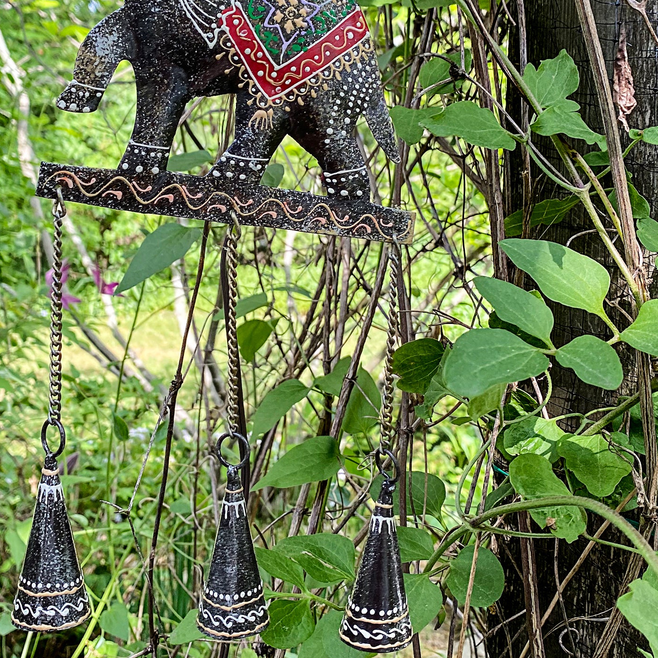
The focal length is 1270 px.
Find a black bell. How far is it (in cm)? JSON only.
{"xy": [233, 569], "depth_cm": 47.9}
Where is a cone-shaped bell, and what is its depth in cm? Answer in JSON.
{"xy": [49, 565], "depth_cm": 48.7}
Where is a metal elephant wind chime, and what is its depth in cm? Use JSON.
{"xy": [276, 96], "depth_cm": 49.0}
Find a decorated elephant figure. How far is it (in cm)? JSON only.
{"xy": [220, 28], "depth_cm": 48.2}
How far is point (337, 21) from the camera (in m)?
0.492
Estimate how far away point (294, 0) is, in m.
0.487
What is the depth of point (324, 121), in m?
0.498
